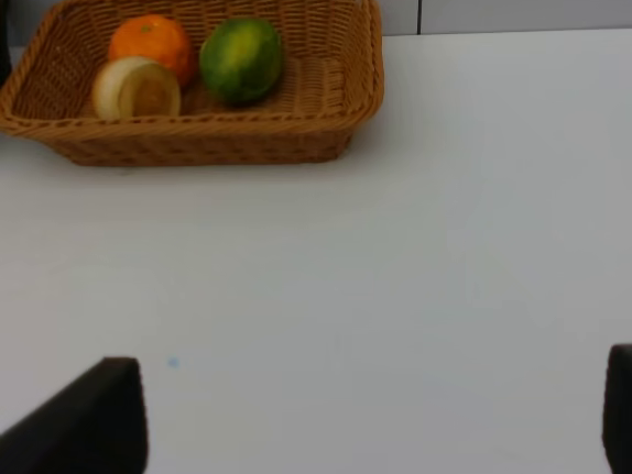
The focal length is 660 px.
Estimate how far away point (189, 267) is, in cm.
48.5
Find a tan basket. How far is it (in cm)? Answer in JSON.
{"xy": [328, 91], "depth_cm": 60.9}
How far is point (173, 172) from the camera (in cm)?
55.5
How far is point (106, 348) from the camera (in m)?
0.441
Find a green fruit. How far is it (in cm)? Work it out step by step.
Location: (240, 55)
Edges: (199, 61), (283, 61)
Size in pixels = 283 - 199 = 84 px
True size ≈ 7.2 cm
Depth = focal length * true size / size in pixels = 660 * 7.2 / 84 = 56.6 cm
